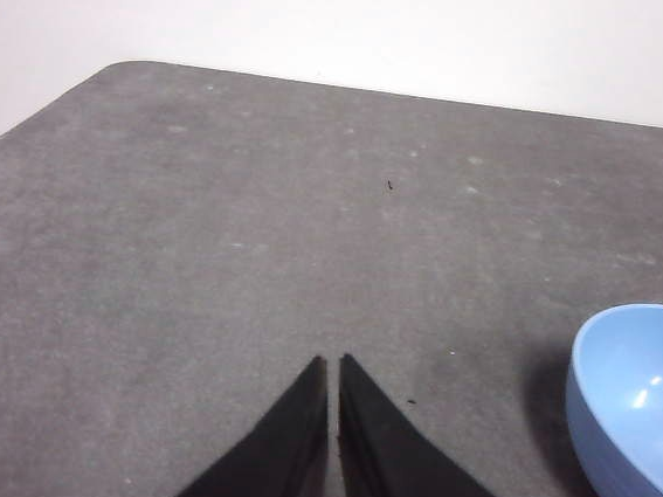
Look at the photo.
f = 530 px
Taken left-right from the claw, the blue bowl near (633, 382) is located 153 mm right.
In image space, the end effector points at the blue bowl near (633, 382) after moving down.
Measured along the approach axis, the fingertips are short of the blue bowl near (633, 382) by 127 mm.
